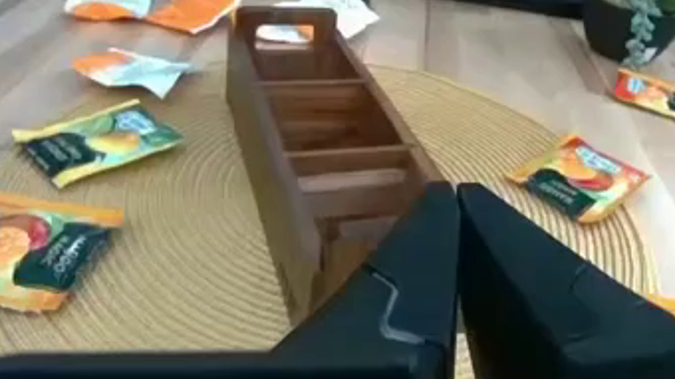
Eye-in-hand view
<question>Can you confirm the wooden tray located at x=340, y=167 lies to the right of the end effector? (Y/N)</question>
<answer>N</answer>
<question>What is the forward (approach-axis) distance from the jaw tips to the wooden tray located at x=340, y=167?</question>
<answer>Close to 20.6 cm.</answer>
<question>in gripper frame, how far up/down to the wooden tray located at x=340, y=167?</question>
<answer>Shift 8.9 cm down.</answer>
